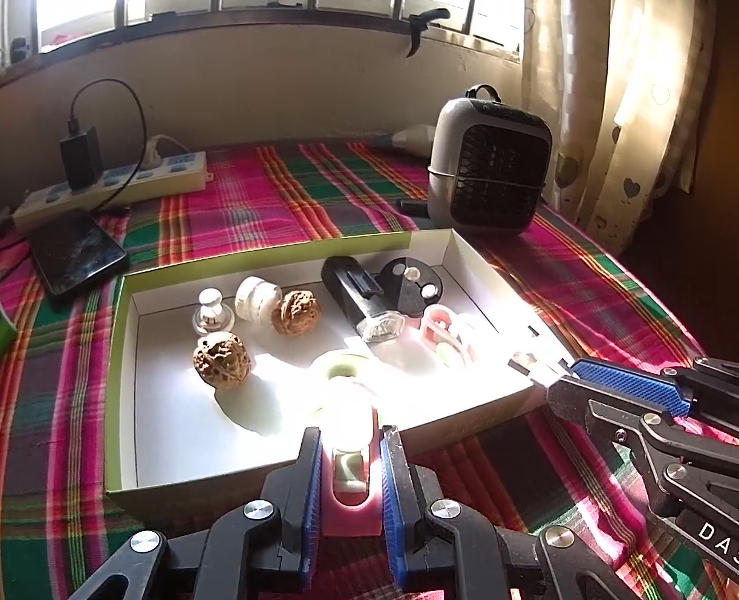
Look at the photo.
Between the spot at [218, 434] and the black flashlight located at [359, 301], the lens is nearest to the spot at [218, 434].
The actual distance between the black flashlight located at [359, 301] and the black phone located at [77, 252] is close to 26 cm.
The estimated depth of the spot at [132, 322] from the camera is 20 cm.
